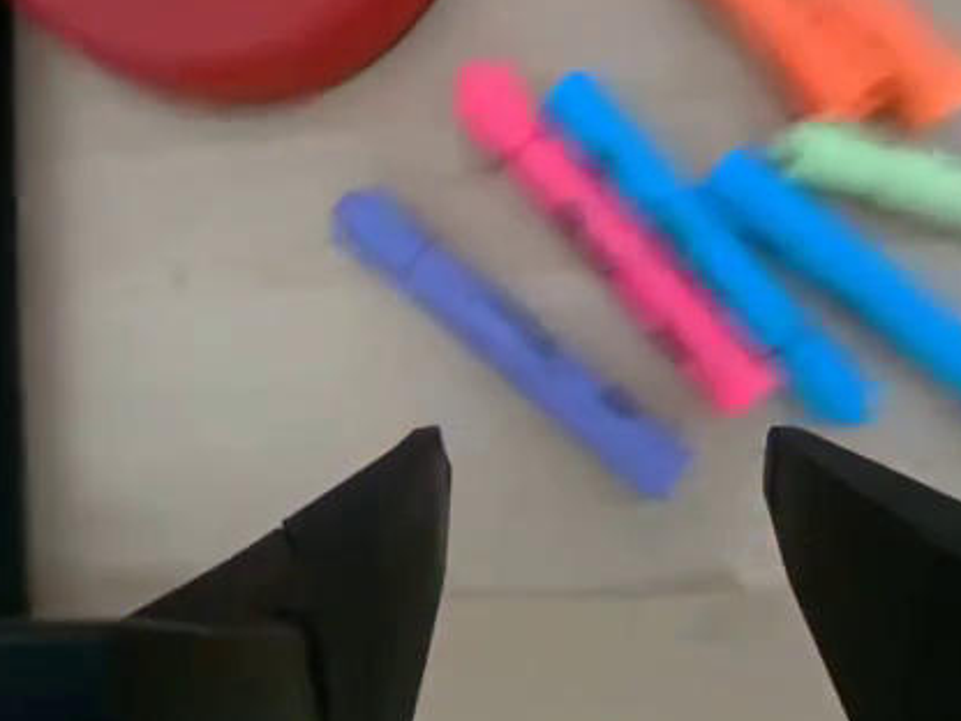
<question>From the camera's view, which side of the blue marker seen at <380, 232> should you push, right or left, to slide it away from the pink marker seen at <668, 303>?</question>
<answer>Right</answer>
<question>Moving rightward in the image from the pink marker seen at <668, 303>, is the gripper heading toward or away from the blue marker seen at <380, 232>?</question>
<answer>Away from</answer>
